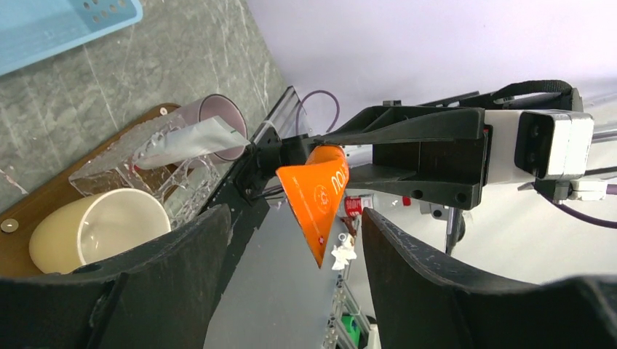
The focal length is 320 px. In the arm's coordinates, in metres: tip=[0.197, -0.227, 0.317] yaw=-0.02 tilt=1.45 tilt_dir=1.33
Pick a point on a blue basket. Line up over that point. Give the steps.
Blue basket: at (46, 25)
Where the gripper would land: (294, 213)
Offset right in the picture ≈ -0.053 m
Offset up in the picture ≈ 0.242 m
Picture right, in the arm's axes = (cos(yaw), sin(yaw)) = (cos(-0.02), sin(-0.02)) = (1.000, -0.020)
Picture up, in the arm's axes = (-sin(yaw), cos(yaw)) = (0.020, 1.000)
Move = offset right × picture right + offset up × picture up = -0.053 × (1.000, -0.020) + 0.242 × (0.020, 1.000) = (-0.048, 0.243) m
Goal = tip + move = (0.197, -0.227) + (-0.048, 0.243) = (0.149, 0.016) m
Distance to move = √((-0.048)² + 0.243²) = 0.248 m
Lined up to begin with (within 0.02 m)? 0.248 ≥ 0.02, so no
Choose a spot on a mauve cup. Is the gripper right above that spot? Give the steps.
Mauve cup: at (212, 105)
Where the gripper would land: (294, 213)
Offset right in the picture ≈ 0.108 m, after correcting for the viewing angle (in raw pixels, the point is left of the landing spot)
Offset up in the picture ≈ 0.207 m
Picture right, in the arm's axes = (cos(yaw), sin(yaw)) = (cos(-0.02), sin(-0.02)) = (1.000, -0.020)
Picture up, in the arm's axes = (-sin(yaw), cos(yaw)) = (0.020, 1.000)
Move = offset right × picture right + offset up × picture up = 0.108 × (1.000, -0.020) + 0.207 × (0.020, 1.000) = (0.112, 0.205) m
Goal = tip + move = (0.197, -0.227) + (0.112, 0.205) = (0.309, -0.022) m
Distance to move = √(0.112² + 0.205²) = 0.234 m
Lined up (within 0.02 m)? 0.234 ≥ 0.02, so no
